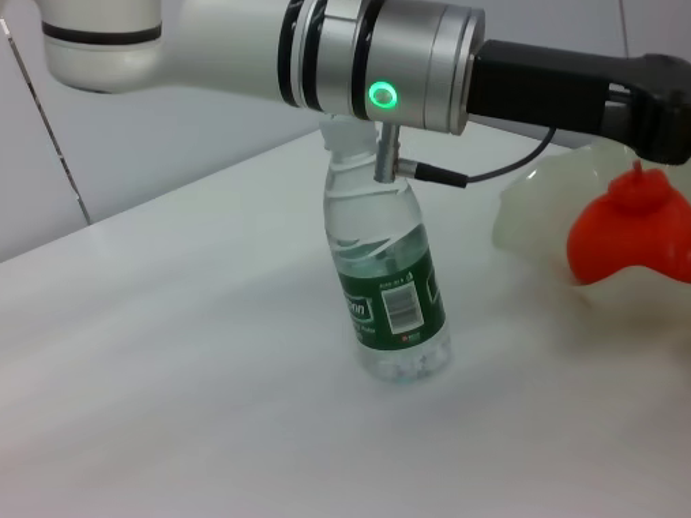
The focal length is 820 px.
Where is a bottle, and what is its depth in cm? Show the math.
Position in the image: (376, 235)
Edges: (332, 258), (425, 235)
Apparent span = √((425 − 332)² + (258 − 235)²) = 96 px
True span ≈ 5.8 cm
Distance = focal length × true span / apparent span = 820 × 5.8 / 96 = 49.5 cm
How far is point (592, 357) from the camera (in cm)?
50.4
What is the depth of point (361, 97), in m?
0.398
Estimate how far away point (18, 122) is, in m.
0.888
